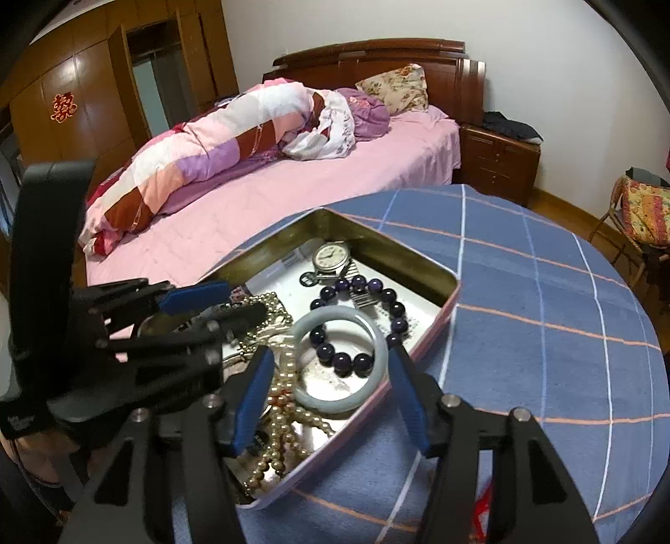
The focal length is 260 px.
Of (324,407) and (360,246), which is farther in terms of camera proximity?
(360,246)

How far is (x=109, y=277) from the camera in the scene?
558mm

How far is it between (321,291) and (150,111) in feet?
12.13

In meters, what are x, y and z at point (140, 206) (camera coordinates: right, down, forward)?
(-0.607, -0.259, 0.646)

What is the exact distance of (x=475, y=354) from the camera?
16.7cm

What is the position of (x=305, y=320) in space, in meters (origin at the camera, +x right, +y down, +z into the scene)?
(-0.015, 0.024, 0.177)

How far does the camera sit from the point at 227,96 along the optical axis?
87.93 inches

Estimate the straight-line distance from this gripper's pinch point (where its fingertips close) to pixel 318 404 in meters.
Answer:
0.04

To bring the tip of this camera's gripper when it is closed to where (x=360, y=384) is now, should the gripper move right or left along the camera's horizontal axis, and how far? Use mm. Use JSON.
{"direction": "right", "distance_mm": 22}

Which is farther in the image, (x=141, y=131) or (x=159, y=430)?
(x=141, y=131)

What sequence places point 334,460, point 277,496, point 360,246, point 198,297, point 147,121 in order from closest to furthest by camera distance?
1. point 277,496
2. point 334,460
3. point 198,297
4. point 360,246
5. point 147,121

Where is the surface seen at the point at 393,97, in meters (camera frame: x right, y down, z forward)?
(0.403, -1.134, 1.200)

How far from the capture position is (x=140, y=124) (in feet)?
4.98

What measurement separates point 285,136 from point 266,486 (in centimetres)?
102.6

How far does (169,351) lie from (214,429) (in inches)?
2.02

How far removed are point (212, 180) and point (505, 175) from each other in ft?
5.12

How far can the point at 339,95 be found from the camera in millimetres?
952

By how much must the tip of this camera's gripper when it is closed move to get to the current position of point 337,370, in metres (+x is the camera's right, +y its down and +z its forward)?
(0.006, 0.021, 0.038)

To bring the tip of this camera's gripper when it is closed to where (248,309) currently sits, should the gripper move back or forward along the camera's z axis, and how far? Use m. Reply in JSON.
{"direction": "forward", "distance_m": 0.021}

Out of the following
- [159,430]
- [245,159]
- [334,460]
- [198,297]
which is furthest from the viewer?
[245,159]

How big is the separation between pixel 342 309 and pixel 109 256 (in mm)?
908

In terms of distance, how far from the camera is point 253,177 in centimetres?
81.3

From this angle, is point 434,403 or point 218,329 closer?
point 434,403

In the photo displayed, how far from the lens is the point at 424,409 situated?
0.07m

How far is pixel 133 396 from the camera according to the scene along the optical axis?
6.6 cm

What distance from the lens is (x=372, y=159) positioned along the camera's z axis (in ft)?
2.69

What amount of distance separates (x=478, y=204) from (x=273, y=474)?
14.03 inches
